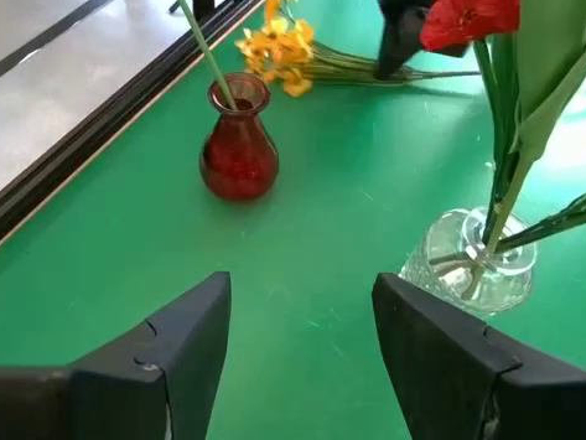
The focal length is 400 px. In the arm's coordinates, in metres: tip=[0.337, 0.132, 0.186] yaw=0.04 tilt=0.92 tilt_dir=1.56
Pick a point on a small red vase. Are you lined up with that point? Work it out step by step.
Small red vase: pixel (240, 153)
Where the gripper would land if lowered straight down: (265, 401)
Error right in the picture: about -0.023 m
Error up in the picture: about 0.172 m
Picture right, in the arm's axes = (cos(yaw), sin(yaw)) = (cos(0.04), sin(0.04)) = (0.999, 0.040)
Picture up, in the arm's axes = (-sin(yaw), cos(yaw)) = (-0.040, 0.999)
Move = error right * picture right + error up * picture up = -0.023 * (0.999, 0.040) + 0.172 * (-0.040, 0.999) = (-0.030, 0.171) m
Target = tip + move = (0.337, 0.132) + (-0.030, 0.171) = (0.307, 0.303) m
Distance to move = sqrt((-0.030)^2 + 0.171^2) = 0.174 m
Lined up (within 0.02 m)? 0.174 >= 0.02, so no
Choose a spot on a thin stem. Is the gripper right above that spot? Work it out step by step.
Thin stem: pixel (202, 42)
Where the gripper would land if lowered straight down: (265, 401)
Error right in the picture: about -0.052 m
Error up in the picture: about 0.219 m
Picture right, in the arm's axes = (cos(yaw), sin(yaw)) = (cos(0.04), sin(0.04)) = (0.999, 0.040)
Picture up, in the arm's axes = (-sin(yaw), cos(yaw)) = (-0.040, 0.999)
Move = error right * picture right + error up * picture up = -0.052 * (0.999, 0.040) + 0.219 * (-0.040, 0.999) = (-0.061, 0.217) m
Target = tip + move = (0.337, 0.132) + (-0.061, 0.217) = (0.276, 0.349) m
Distance to move = sqrt((-0.061)^2 + 0.217^2) = 0.225 m
Lined up (within 0.02 m)? 0.225 >= 0.02, so no
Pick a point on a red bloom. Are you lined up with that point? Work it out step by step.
Red bloom: pixel (468, 16)
Where the gripper would land if lowered straight down: (265, 401)
Error right in the picture: about 0.057 m
Error up in the picture: about 0.089 m
Picture right, in the arm's axes = (cos(yaw), sin(yaw)) = (cos(0.04), sin(0.04)) = (0.999, 0.040)
Picture up, in the arm's axes = (-sin(yaw), cos(yaw)) = (-0.040, 0.999)
Move = error right * picture right + error up * picture up = 0.057 * (0.999, 0.040) + 0.089 * (-0.040, 0.999) = (0.053, 0.091) m
Target = tip + move = (0.337, 0.132) + (0.053, 0.091) = (0.390, 0.223) m
Distance to move = sqrt(0.053^2 + 0.091^2) = 0.105 m
Lined up (within 0.02 m)? 0.105 >= 0.02, so no
